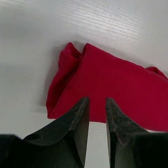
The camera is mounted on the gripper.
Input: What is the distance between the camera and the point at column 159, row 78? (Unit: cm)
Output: 26.0 cm.
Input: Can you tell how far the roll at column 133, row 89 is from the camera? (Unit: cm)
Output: 24.6 cm.
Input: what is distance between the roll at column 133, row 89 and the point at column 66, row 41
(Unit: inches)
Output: 4.1 in.
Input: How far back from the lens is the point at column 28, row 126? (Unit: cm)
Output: 25.6 cm.
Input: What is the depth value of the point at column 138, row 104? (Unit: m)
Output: 0.256 m.
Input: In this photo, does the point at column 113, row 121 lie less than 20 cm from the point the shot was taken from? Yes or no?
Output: Yes.
